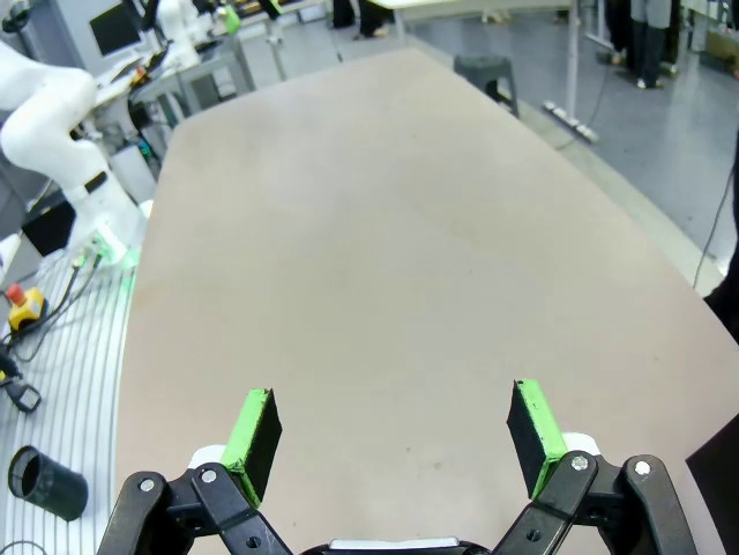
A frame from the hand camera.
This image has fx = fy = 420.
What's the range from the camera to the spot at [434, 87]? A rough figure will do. 720 mm
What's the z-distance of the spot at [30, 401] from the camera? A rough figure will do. 564 mm
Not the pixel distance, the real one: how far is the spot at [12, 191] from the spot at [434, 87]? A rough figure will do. 3775 mm
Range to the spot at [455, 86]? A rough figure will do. 711 mm
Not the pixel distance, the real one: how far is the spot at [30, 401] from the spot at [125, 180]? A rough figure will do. 1967 mm
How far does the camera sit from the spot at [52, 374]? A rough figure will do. 624 mm
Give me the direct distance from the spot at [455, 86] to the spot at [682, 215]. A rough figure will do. 1536 mm
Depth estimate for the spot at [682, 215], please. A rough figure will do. 1544 mm
